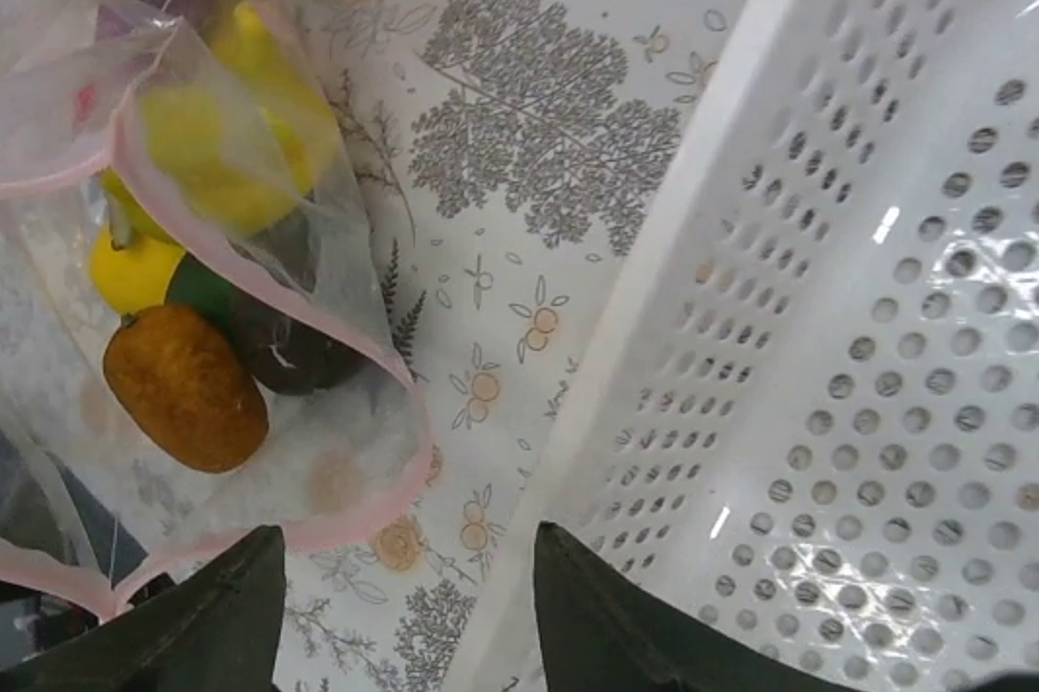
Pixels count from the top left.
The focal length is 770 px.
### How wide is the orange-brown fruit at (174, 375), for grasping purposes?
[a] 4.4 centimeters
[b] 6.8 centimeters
[a]

